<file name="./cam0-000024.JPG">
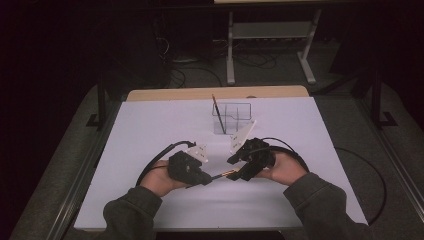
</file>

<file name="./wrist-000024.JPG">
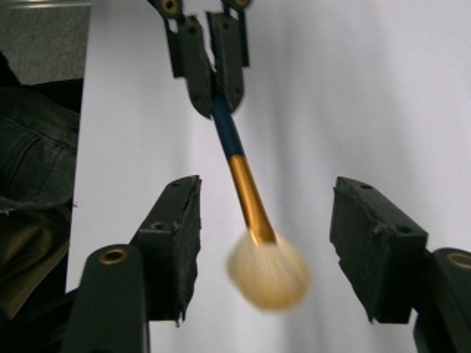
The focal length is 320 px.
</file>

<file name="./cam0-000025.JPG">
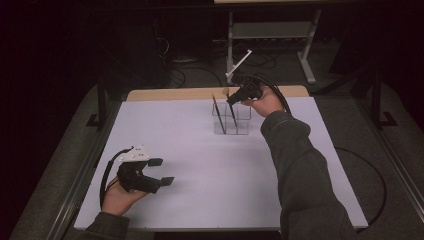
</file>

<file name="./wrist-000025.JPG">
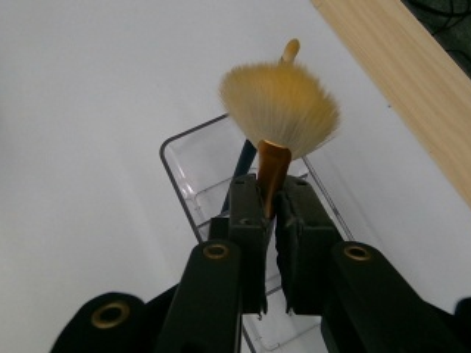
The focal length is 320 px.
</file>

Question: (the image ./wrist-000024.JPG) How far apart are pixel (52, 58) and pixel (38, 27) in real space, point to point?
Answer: 13.2 cm

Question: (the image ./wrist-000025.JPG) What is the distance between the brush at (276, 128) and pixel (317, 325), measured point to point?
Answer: Looks like 17.7 cm.

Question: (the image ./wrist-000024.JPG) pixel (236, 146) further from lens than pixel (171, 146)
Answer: No

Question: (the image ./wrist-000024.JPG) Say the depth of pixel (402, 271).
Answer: Maybe 7.0 cm.

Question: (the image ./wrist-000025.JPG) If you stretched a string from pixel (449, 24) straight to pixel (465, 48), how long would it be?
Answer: Around 12.1 cm.

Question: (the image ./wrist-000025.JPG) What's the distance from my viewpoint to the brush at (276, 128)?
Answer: Close to 9.7 cm.

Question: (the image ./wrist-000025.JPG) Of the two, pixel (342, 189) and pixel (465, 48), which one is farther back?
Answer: Pixel (465, 48) is the more distant one.

